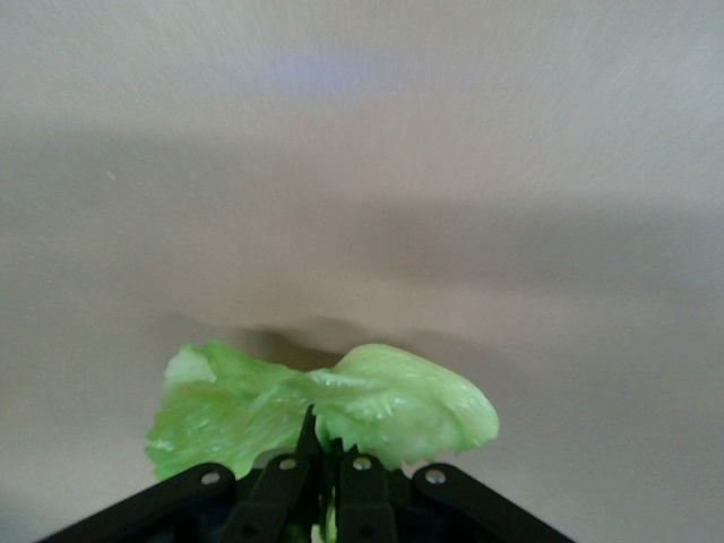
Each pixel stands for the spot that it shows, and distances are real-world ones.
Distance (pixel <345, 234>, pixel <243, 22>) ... 0.08 m
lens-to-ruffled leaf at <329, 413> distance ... 0.14 m
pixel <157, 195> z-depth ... 0.16 m
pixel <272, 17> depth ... 0.14 m
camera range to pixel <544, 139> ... 0.15 m
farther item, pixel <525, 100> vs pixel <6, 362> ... Pixel <6, 362>
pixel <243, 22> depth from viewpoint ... 0.14 m
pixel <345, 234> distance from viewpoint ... 0.16 m
